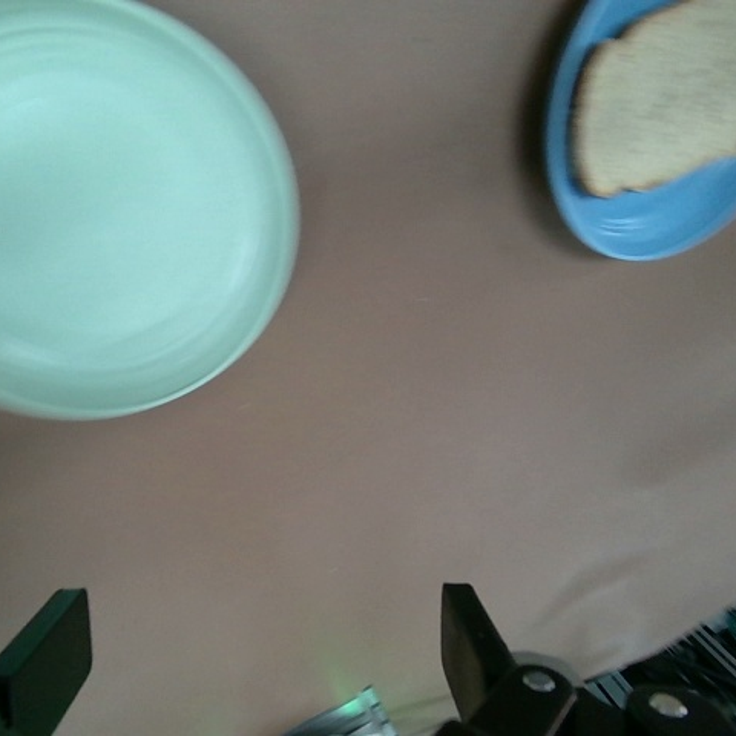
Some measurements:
Between the bread slice and the mint-green plate at pixel x=59, y=198, the end-of-arm tool is nearest to the mint-green plate.
The separation between the fingertips and the blue plate at pixel x=634, y=226 measures 38 centimeters.
